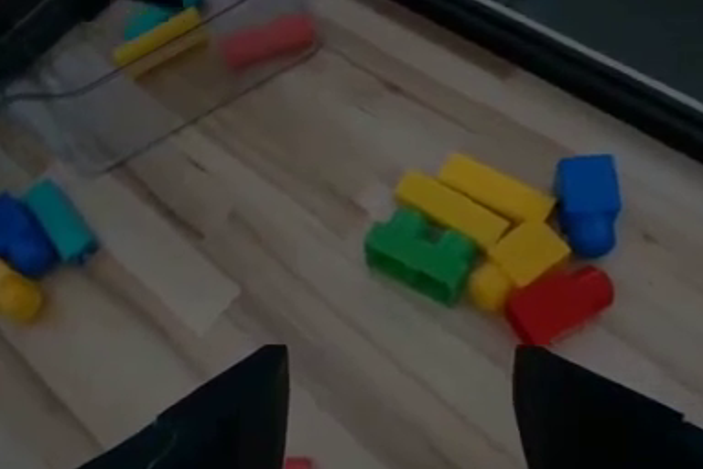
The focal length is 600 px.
<question>If the wrist camera were aimed at the yellow brick seen at (451,209), which way should it pan to aim at the red block seen at (557,303), left or right?
a: left b: right</question>
<answer>b</answer>
<question>If the red block seen at (557,303) tows the yellow brick seen at (451,209) behind it, which way is the pair heading in the image, left or right?
a: right b: left</question>
<answer>a</answer>
